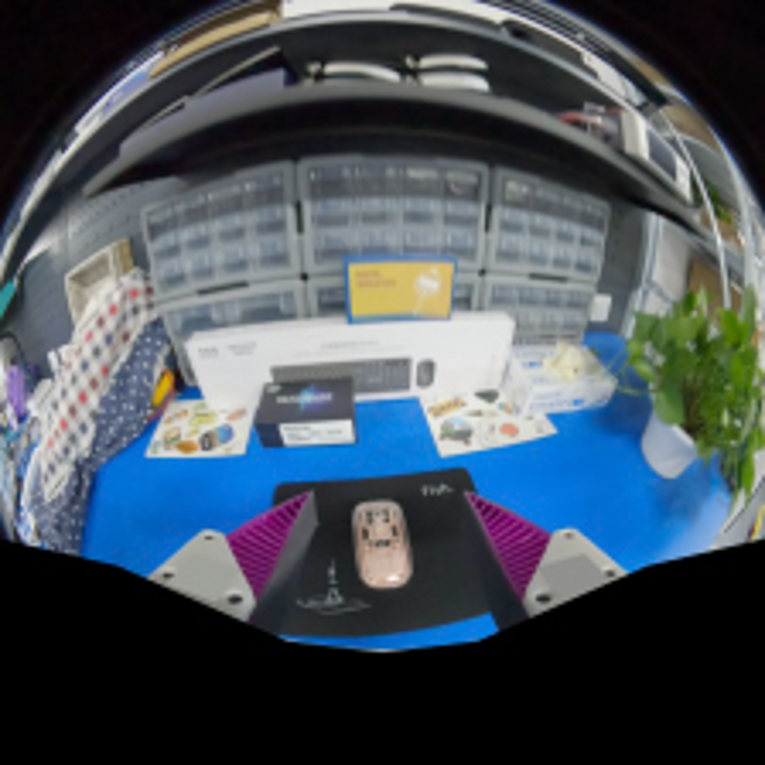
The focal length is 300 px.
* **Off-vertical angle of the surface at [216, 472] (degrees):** 90
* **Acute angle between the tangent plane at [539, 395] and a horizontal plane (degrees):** 88
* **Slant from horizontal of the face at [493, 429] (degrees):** 2
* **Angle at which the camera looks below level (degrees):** 36
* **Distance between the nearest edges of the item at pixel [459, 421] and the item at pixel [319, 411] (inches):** 4.5
